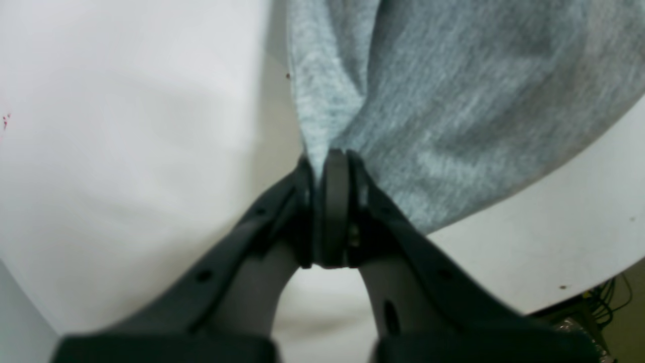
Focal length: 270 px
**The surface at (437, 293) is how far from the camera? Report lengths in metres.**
Around 0.057 m.

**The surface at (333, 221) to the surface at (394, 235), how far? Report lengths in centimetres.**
That's roughly 2.4 cm.

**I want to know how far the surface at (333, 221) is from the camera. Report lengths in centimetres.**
Somewhere near 9.1 cm.

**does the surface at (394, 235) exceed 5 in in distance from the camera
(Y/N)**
N

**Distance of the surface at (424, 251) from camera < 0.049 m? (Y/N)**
N

